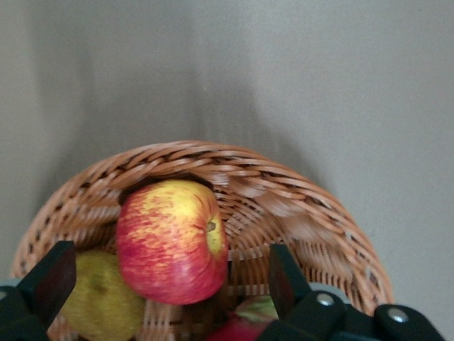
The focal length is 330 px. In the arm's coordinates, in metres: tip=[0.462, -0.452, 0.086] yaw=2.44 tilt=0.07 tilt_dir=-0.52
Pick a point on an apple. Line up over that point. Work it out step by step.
Apple: at (173, 240)
Spot straight below the gripper: (174, 256)
Offset right in the picture ≈ -0.001 m
Offset up in the picture ≈ 0.009 m
Picture right, in the arm's axes = (cos(yaw), sin(yaw)) = (cos(2.44), sin(2.44)) = (-0.764, 0.645)
Picture up, in the arm's axes = (-sin(yaw), cos(yaw)) = (-0.645, -0.764)
Move = offset right · picture right + offset up · picture up = -0.001 · (-0.764, 0.645) + 0.009 · (-0.645, -0.764) = (-0.005, -0.008) m
Target = tip + move = (0.462, -0.452) + (-0.005, -0.008) = (0.457, -0.460) m
Length of the move = √((-0.005)² + (-0.008)²) = 0.009 m
Lined up before the move (within 0.02 m)? 0.009 < 0.02, so yes
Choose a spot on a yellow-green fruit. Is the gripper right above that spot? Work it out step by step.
Yellow-green fruit: at (99, 299)
Spot straight below the gripper: (174, 256)
Offset right in the picture ≈ -0.049 m
Offset up in the picture ≈ -0.038 m
Picture right, in the arm's axes = (cos(yaw), sin(yaw)) = (cos(2.44), sin(2.44)) = (-0.764, 0.645)
Picture up, in the arm's axes = (-sin(yaw), cos(yaw)) = (-0.645, -0.764)
Move = offset right · picture right + offset up · picture up = -0.049 · (-0.764, 0.645) + (-0.038) · (-0.645, -0.764) = (0.062, -0.003) m
Target = tip + move = (0.462, -0.452) + (0.062, -0.003) = (0.524, -0.455) m
Length of the move = √(0.062² + (-0.003)²) = 0.062 m
Lined up (within 0.02 m)? 0.062 ≥ 0.02, so no
